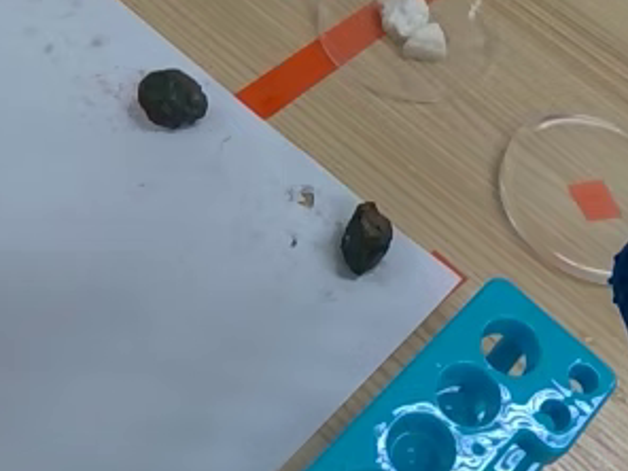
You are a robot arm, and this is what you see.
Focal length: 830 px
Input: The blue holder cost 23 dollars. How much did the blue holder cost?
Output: 23 dollars
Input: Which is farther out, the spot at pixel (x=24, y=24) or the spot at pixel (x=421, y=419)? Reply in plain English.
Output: Between the spot at pixel (x=421, y=419) and the spot at pixel (x=24, y=24), the one that lies farther from the camera is the spot at pixel (x=24, y=24).
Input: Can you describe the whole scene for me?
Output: A wooden-looking surface has a large white sheet on it with two dark, rough lumps and a few crumbs. Beside the sheet are clear round dishes, one holding white chunks, along with pieces of orange-red tape. A glossy blue holder with round holes sits near the bottom.
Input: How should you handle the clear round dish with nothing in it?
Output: Grip it gently by the rim
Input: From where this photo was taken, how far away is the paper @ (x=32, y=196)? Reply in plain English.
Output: In this image, the depth of the paper @ (x=32, y=196) is roughly 342 millimeters.
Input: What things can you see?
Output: Paper, dark lumps, clear dishes, white chunks, orange tape, blue holder
